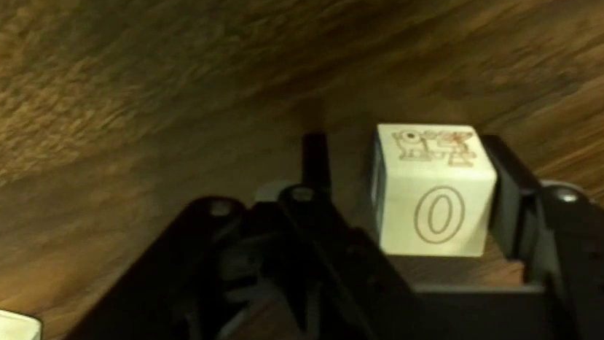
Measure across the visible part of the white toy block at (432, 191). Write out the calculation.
True size: about 3.9 cm
Opposite edges: (431, 255), (435, 125)
Size in pixels = sqrt((435 - 431)^2 + (255 - 125)^2) = 130 px
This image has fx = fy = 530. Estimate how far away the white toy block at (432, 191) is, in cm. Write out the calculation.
Distance from the camera = focal length * true size / size in pixels = 530 * 3.9 / 130 = 15.9 cm
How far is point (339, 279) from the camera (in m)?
0.089
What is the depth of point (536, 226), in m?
0.116
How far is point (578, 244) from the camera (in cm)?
9.8
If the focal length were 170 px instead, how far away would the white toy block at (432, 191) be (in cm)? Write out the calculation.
Distance from the camera = focal length * true size / size in pixels = 170 * 3.9 / 130 = 5.1 cm
